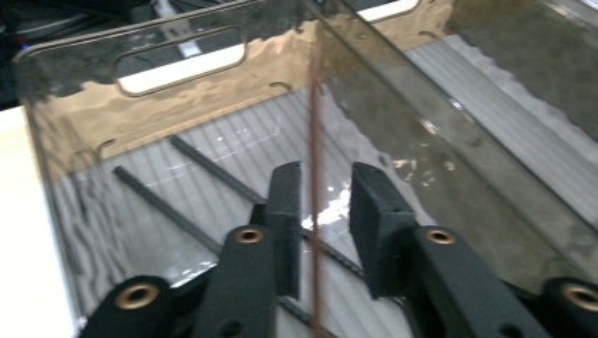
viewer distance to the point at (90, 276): 10.8 centimetres
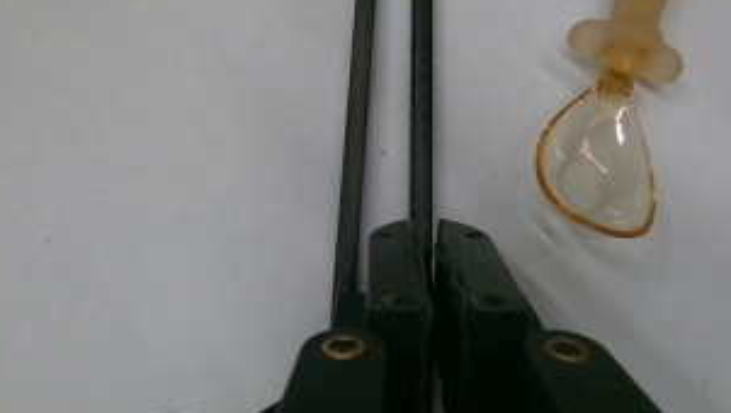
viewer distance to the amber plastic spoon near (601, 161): 12.2 centimetres
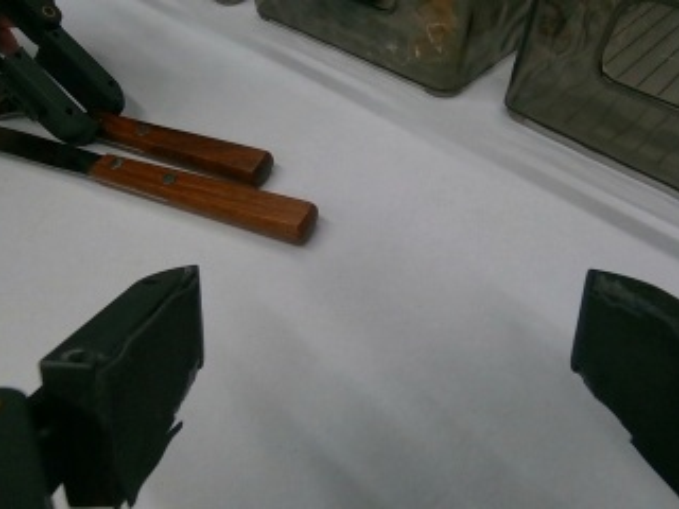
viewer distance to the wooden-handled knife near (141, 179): 18.4 centimetres
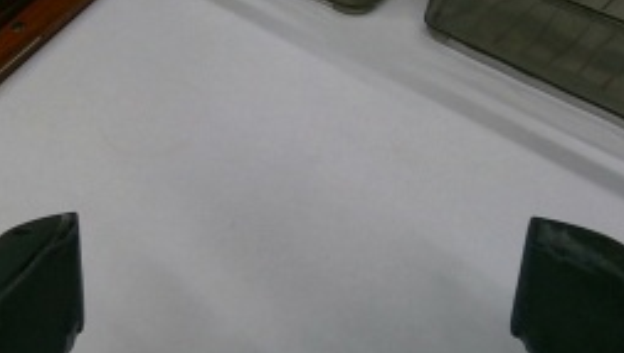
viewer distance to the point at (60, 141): 17.6 centimetres
